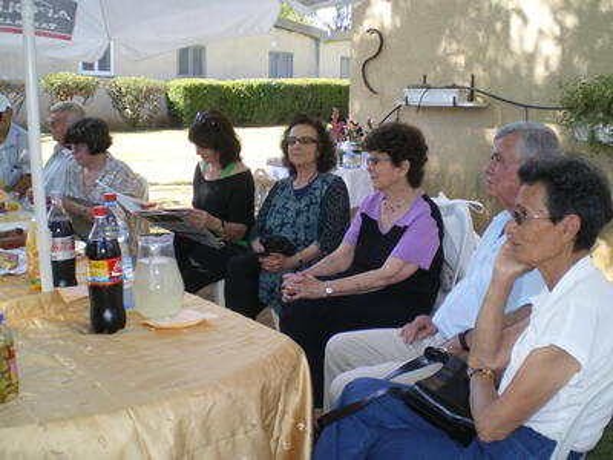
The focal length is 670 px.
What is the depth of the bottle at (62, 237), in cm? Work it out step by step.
Endpoints: (56, 198), (63, 287)
Physical size ≈ 28.3 cm
Size in the image = √((63 - 56)² + (287 - 198)²) = 89 px
Distance from the camera = focal length × physical size / size in the image = 670 × 28.3 / 89 = 213.0 cm
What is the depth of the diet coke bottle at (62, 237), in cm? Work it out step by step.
Endpoints: (56, 199), (63, 287)
Physical size ≈ 28.1 cm
Size in the image = √((63 - 56)² + (287 - 199)²) = 88 px
Distance from the camera = focal length × physical size / size in the image = 670 × 28.1 / 88 = 213.9 cm
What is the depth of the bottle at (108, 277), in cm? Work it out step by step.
Endpoints: (101, 206), (108, 334)
Physical size ≈ 33.6 cm
Size in the image = √((108 - 101)² + (334 - 206)²) = 128 px
Distance from the camera = focal length × physical size / size in the image = 670 × 33.6 / 128 = 175.9 cm
